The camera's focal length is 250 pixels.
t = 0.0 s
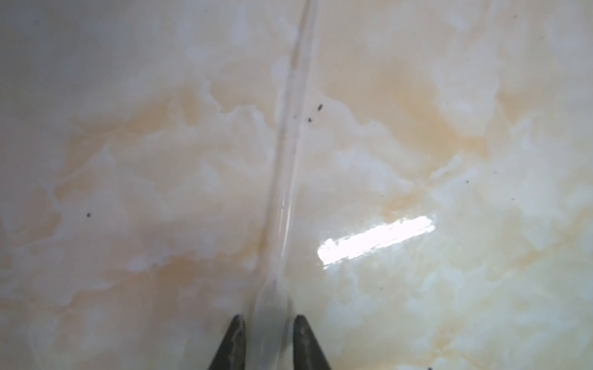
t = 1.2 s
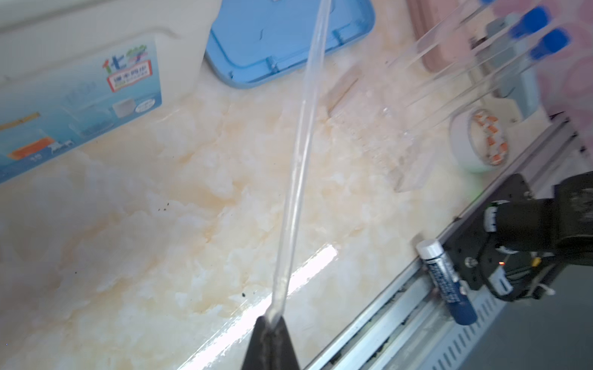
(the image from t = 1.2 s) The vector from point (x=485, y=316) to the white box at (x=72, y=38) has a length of 492 millimetres.
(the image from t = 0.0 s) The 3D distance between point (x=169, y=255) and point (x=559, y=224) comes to 150 millimetres.
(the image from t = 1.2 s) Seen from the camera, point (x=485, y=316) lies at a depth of 368 millimetres.
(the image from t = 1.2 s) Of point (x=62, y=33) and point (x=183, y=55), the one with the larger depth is point (x=183, y=55).
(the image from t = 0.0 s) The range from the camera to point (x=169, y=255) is 87 millimetres.
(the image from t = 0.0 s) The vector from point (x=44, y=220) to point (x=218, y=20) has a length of 88 millimetres.
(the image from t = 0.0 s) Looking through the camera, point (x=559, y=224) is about 112 millimetres away.
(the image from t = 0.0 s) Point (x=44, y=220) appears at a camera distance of 78 millimetres.
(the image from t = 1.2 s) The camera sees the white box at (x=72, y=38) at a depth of 102 millimetres.
